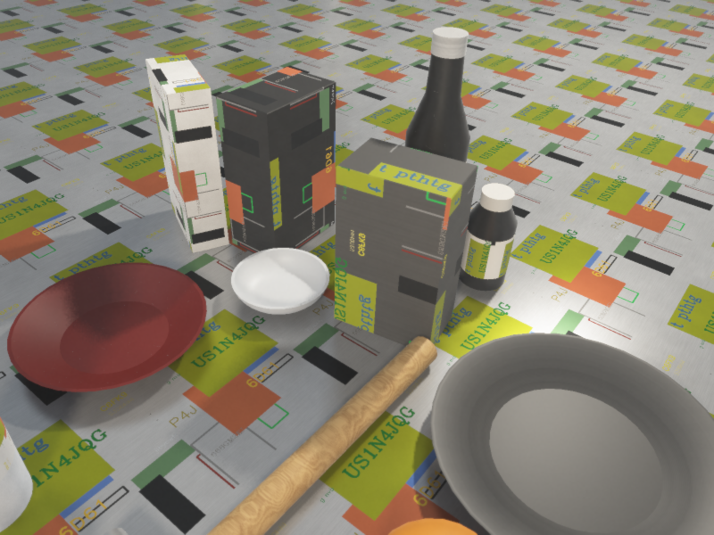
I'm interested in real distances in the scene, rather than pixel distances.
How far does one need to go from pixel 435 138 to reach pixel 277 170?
14.9cm

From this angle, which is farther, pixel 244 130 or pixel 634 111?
pixel 634 111

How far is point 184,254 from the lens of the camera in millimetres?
637

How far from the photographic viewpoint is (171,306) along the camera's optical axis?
0.560 m

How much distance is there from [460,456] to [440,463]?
2.2 cm

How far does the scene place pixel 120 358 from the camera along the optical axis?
20.19 inches

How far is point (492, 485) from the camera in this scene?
0.424 metres

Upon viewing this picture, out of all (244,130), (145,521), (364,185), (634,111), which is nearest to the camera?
(145,521)

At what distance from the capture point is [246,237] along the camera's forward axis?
0.634 m

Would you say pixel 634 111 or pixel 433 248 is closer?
pixel 433 248

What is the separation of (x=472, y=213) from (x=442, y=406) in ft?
0.654

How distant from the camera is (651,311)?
0.588m

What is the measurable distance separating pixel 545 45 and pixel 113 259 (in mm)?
979

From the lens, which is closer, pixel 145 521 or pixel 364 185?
pixel 145 521

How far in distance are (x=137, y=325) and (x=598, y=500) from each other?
400mm

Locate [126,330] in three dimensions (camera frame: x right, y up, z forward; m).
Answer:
(-0.205, -0.056, 0.539)

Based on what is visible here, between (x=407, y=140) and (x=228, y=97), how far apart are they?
0.168 m

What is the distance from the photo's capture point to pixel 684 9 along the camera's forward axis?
4.862 feet

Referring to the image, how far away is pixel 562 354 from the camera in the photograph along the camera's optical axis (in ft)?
1.693

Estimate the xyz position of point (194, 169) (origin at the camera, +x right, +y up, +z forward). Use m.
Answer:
(-0.157, 0.094, 0.584)

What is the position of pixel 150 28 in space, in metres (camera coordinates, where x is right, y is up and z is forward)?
(-0.420, 0.487, 1.233)

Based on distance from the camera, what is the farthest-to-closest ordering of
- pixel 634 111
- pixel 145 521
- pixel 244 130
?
pixel 634 111 → pixel 244 130 → pixel 145 521

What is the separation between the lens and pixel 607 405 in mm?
489
